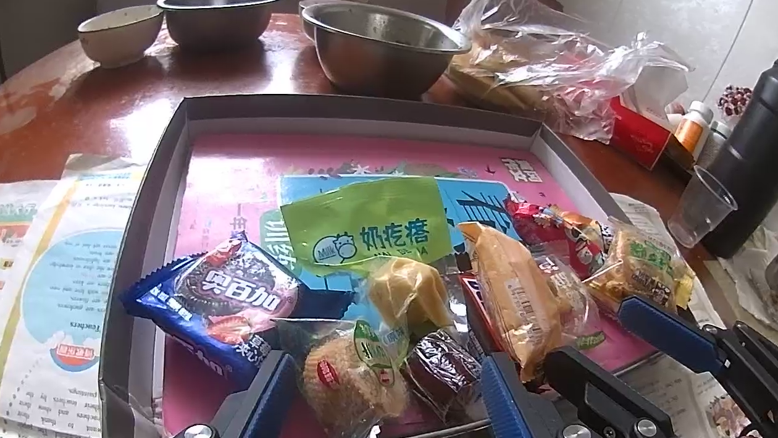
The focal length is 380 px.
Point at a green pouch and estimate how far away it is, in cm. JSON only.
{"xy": [369, 227], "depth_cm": 17.0}
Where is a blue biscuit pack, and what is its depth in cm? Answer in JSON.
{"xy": [227, 301], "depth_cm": 13.3}
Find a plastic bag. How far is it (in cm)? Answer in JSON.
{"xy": [554, 66], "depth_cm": 31.7}
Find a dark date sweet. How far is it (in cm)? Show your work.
Position in the image: (443, 375)
Endpoints: (418, 395), (466, 350)
Size in pixels = √((466 − 418)² + (395 − 350)²) = 66 px
Actual size ≈ 2.4 cm
Depth = focal length × actual size / size in pixels = 380 × 2.4 / 66 = 13.8 cm
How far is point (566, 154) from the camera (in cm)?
29.2
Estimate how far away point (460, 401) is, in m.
0.127
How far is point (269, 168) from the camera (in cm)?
22.7
